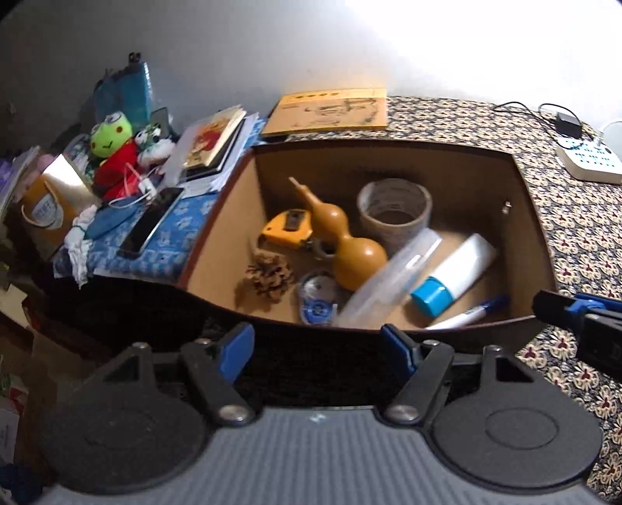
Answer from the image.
Q1. What depth does the camera see the phone at? Roughly is fine. Use a full sentence. Not visible? Then just say absent.
A1. The phone is at a depth of 47 centimeters.

Q2. Locate the blue cap with one point. Not visible? Then just say absent.
A2. 433,297

Q3. Do you have the pine cone in sight? Reply YES or NO.
A3. YES

Q4. Of the surface at 142,271 and the surface at 251,305, which sits deeper in the scene? Use a full sentence.
A4. Between the surface at 142,271 and the surface at 251,305, the one lying at greater depth is the surface at 142,271.

Q5. Where in the image can you see a yellow tape measure? Not visible? Then just say absent.
A5. 288,229

